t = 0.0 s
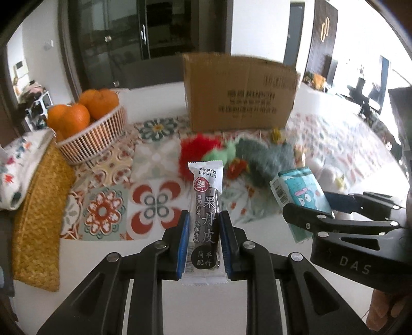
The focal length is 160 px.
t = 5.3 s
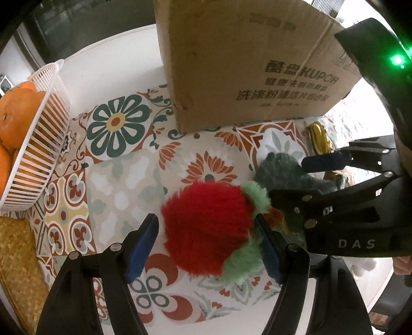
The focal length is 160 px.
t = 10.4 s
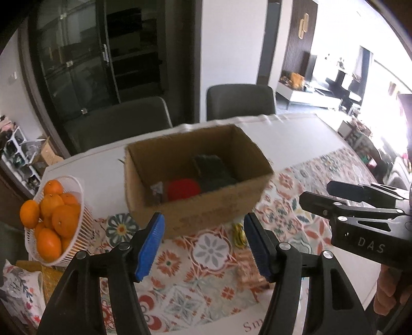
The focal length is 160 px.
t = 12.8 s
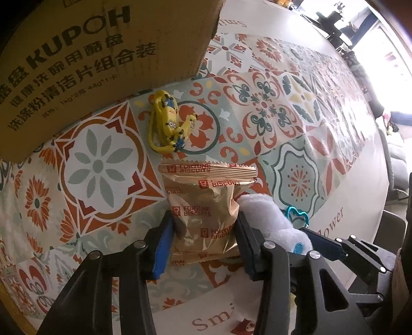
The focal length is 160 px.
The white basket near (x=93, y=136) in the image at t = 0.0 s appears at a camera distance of 25.0 centimeters.
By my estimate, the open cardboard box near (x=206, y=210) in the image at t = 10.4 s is 25.3 centimeters from the camera.
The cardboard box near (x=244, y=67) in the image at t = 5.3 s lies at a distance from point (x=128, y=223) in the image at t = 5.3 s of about 16.8 centimeters.
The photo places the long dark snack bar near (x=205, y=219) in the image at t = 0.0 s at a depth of 11.3 centimeters.
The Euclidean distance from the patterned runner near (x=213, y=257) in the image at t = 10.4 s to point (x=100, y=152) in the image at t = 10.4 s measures 50.6 centimeters.
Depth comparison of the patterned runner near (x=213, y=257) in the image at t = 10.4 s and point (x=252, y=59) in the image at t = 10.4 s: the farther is point (x=252, y=59) in the image at t = 10.4 s.
